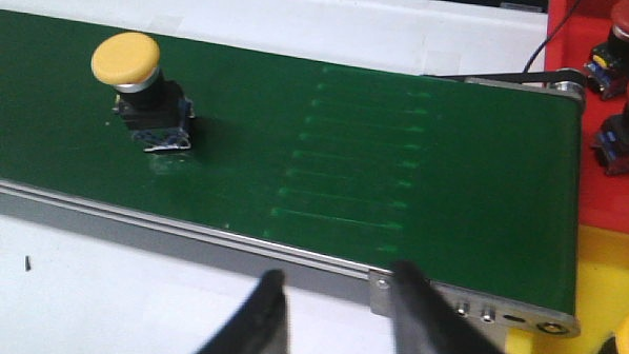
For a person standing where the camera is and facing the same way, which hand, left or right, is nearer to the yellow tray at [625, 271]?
right
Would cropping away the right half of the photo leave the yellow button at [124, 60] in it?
yes
